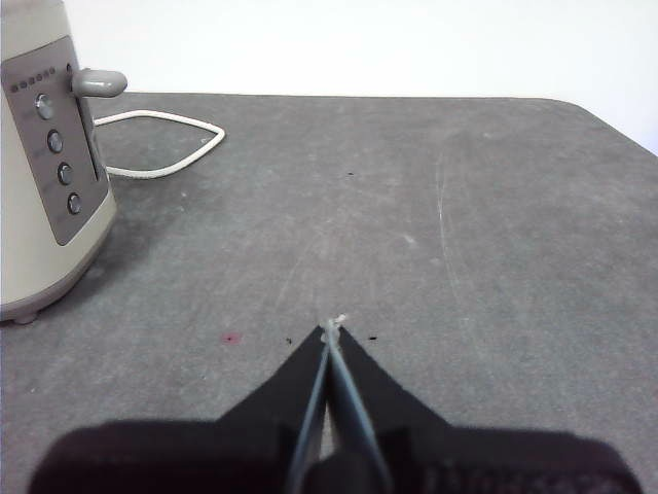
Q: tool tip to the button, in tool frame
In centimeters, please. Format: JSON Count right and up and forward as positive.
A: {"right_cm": -16.4, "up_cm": 5.0, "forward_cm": 15.8}
